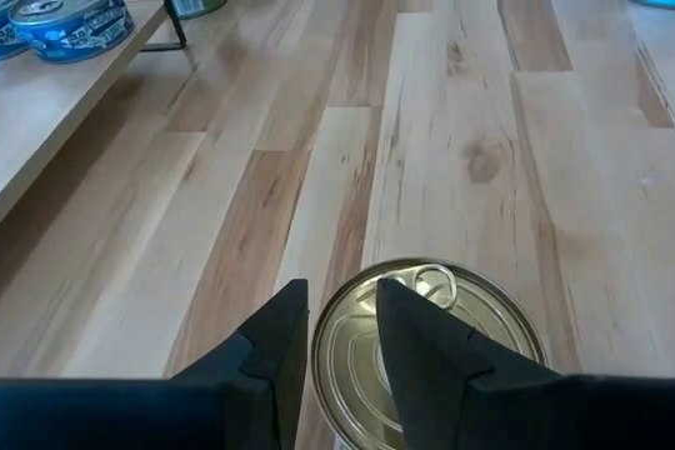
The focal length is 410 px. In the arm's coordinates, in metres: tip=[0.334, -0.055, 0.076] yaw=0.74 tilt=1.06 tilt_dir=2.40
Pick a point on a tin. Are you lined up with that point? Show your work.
Tin: pixel (73, 29)
Where the gripper would land if lowered straight down: (363, 400)
Offset right in the picture ~ -0.193 m
Offset up in the picture ~ 0.252 m
Picture right, in the arm's axes = (cos(yaw), sin(yaw)) = (cos(0.74), sin(0.74)) = (0.738, 0.674)
Picture up, in the arm's axes = (-sin(yaw), cos(yaw)) = (-0.674, 0.738)
Move = offset right * picture right + offset up * picture up = -0.193 * (0.738, 0.674) + 0.252 * (-0.674, 0.738) = (-0.312, 0.056) m
Target = tip + move = (0.334, -0.055) + (-0.312, 0.056) = (0.022, 0.001) m
Distance to move = sqrt((-0.312)**2 + 0.056**2) = 0.317 m
Lined up (within 0.02 m)? 0.317 >= 0.02, so no
